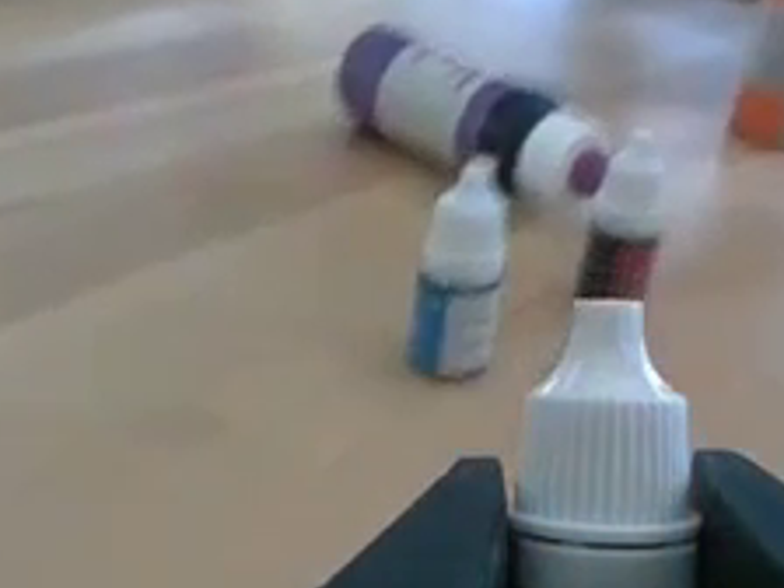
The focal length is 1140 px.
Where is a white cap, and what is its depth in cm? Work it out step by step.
Location: (607, 414)
Endpoints: (605, 302), (605, 544)
Apparent span = 544 − 302 = 242 px
Physical span ≈ 2.1 cm
Depth = focal length × physical span / apparent span = 1140 × 2.1 / 242 = 9.9 cm
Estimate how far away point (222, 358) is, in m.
0.25
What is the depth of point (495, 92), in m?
0.35
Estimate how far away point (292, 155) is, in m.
0.36
